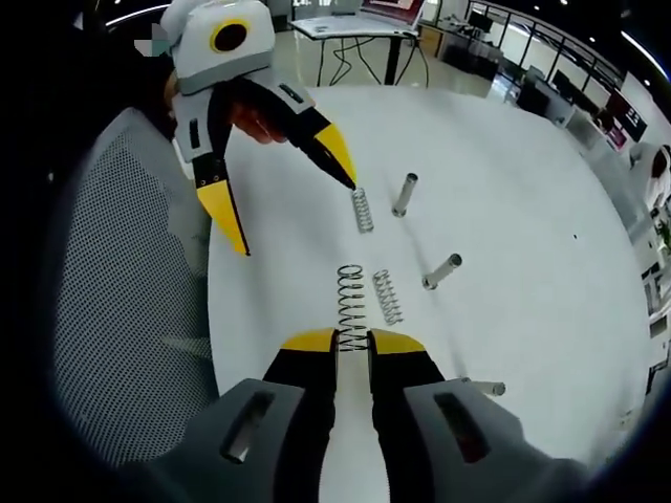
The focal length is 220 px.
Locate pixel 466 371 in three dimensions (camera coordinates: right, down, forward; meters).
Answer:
(0.122, 0.127, 0.169)

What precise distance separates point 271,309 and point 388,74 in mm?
886

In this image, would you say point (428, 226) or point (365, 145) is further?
point (365, 145)

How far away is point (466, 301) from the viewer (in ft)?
0.690

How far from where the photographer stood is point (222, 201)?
0.115 metres

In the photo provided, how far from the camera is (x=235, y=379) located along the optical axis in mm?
154

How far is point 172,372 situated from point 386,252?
259 mm

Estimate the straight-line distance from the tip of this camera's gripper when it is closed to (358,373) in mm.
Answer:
68

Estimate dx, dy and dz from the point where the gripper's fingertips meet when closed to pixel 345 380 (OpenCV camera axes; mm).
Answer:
(-2, 57, 39)

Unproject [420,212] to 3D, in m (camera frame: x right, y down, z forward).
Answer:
(0.099, -0.040, 0.272)

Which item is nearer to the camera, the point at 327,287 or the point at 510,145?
the point at 327,287

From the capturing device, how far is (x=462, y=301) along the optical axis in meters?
0.210

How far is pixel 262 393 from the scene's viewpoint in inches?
2.38

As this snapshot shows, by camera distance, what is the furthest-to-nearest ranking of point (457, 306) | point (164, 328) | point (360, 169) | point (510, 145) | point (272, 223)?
1. point (510, 145)
2. point (360, 169)
3. point (272, 223)
4. point (457, 306)
5. point (164, 328)

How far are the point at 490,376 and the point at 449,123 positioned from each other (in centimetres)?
48.8

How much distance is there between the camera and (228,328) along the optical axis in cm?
18.1

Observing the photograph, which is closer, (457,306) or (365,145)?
(457,306)

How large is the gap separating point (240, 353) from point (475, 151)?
0.507 meters

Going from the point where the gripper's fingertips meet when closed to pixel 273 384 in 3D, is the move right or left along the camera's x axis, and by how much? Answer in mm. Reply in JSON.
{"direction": "left", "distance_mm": 30}

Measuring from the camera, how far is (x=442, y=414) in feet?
0.153

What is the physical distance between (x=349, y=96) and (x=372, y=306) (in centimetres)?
45.0

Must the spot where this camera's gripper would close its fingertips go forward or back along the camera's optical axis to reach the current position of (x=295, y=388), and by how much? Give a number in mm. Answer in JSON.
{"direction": "back", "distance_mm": 60}

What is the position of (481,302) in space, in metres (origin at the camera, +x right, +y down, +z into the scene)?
(0.156, 0.067, 0.210)

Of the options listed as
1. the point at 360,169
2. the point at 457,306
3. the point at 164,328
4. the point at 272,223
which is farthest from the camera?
the point at 360,169

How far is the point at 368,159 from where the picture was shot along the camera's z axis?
1.041 ft

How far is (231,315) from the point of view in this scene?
187 mm

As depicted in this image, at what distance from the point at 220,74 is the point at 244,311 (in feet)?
0.667
